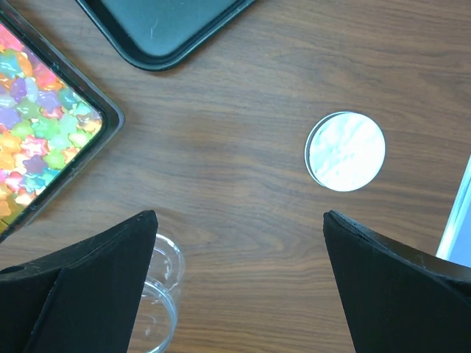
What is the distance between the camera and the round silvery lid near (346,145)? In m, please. 0.306 meters
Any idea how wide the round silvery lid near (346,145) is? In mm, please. 88 millimeters
